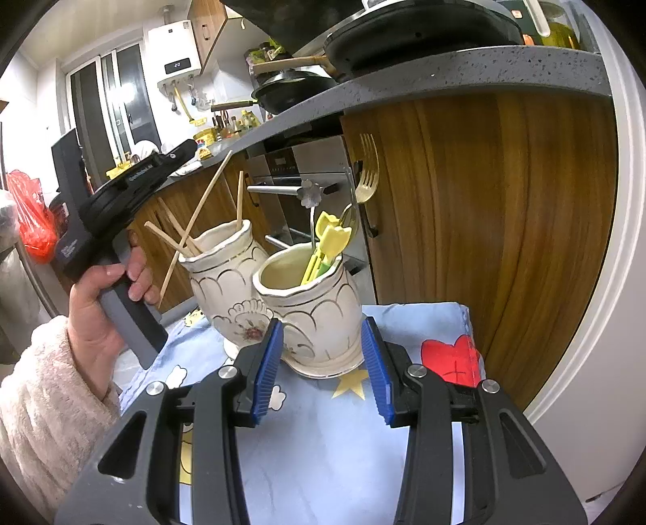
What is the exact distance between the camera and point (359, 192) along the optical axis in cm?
20.1

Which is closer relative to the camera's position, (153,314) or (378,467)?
(378,467)

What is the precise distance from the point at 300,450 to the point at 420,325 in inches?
7.21

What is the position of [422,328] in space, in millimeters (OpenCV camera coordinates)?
(114, 71, 255)

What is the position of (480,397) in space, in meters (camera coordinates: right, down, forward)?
(0.053, 0.043, 0.061)

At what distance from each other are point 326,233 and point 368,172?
67mm

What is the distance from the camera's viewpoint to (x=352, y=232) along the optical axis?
0.631 feet

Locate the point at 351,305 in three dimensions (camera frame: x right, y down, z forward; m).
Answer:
(0.026, 0.034, 0.206)

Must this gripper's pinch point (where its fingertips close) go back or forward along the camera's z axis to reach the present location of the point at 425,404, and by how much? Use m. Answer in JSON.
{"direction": "back", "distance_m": 0.068}

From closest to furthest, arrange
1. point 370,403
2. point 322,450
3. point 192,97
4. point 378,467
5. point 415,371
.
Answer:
point 415,371 → point 378,467 → point 322,450 → point 370,403 → point 192,97

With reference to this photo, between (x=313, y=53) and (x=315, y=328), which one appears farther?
(x=313, y=53)

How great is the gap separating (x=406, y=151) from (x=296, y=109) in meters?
0.254

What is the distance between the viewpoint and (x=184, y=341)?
0.332 metres

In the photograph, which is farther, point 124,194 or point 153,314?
point 153,314

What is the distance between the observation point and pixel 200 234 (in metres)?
1.283

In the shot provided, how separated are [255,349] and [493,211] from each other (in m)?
0.310

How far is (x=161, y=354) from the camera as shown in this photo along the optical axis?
0.316m

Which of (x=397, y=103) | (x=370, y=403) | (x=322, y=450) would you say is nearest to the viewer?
(x=322, y=450)

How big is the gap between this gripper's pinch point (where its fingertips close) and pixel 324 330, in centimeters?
6.8

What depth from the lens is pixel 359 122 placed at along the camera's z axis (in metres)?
0.365

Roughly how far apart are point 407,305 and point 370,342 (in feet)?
0.692

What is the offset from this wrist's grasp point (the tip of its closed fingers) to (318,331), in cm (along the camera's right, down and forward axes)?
(-0.2, 1.7, 6.4)

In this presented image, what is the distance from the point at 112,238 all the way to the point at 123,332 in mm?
79

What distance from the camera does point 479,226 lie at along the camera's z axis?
28.3 centimetres

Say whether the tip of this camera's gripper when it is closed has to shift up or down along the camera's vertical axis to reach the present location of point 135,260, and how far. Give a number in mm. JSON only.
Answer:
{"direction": "up", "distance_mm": 40}

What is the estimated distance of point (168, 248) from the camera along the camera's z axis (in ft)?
3.920

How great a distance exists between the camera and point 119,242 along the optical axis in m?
0.162
